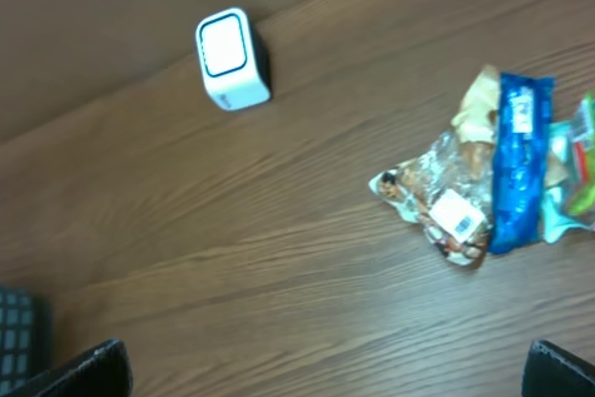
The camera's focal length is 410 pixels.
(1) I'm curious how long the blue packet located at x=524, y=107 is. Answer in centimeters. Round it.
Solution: 18
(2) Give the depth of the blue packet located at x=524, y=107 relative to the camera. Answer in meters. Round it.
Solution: 0.41
